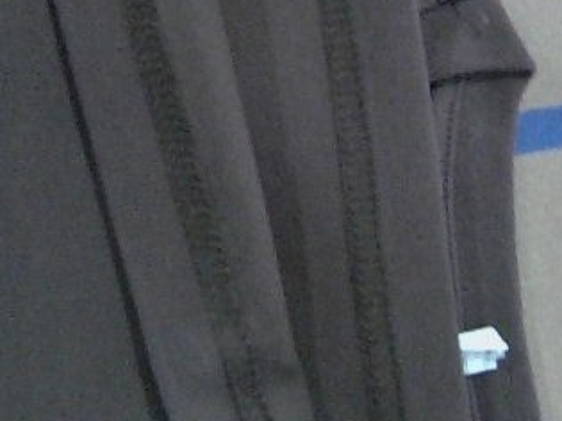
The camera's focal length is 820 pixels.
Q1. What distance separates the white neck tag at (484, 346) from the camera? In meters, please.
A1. The white neck tag at (484, 346) sits about 0.189 m away.

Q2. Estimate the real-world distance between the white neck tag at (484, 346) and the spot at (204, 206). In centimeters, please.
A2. It's about 7.1 cm.

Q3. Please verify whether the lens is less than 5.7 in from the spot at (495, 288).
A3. No.

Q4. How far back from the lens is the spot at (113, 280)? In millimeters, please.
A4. The spot at (113, 280) sits about 179 mm away.

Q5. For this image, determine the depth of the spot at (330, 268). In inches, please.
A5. Somewhere near 7.2 in.

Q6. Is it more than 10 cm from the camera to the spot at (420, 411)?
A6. Yes.

